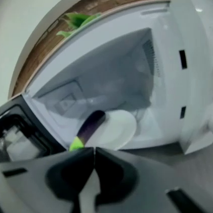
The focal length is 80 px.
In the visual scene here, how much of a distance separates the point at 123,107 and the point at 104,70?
0.576ft

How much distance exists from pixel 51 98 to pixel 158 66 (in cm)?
28.8

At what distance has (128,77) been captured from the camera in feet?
0.975

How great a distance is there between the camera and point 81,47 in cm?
7.9

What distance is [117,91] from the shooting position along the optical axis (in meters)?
0.348

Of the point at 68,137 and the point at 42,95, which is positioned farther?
the point at 68,137

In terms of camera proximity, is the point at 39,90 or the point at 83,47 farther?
the point at 39,90

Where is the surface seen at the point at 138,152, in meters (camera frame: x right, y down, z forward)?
(0.079, 0.107, 0.159)

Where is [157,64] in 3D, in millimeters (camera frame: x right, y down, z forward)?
(73, -58, 93)

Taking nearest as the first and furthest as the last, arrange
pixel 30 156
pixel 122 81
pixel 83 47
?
pixel 83 47 < pixel 30 156 < pixel 122 81

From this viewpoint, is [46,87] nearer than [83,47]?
No

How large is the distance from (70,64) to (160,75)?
0.129m

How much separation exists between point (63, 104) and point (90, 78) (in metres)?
0.171

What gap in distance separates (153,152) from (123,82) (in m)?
0.268

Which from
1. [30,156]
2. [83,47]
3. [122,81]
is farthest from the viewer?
[122,81]

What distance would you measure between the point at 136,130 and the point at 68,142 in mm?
208

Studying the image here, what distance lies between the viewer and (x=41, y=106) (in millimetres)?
171

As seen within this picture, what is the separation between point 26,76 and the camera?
539 millimetres

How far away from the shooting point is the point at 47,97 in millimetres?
200

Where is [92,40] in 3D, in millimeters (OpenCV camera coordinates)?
(-14, -79, 74)

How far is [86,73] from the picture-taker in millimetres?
329

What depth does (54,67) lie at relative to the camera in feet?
0.313

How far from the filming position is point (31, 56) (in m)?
0.426
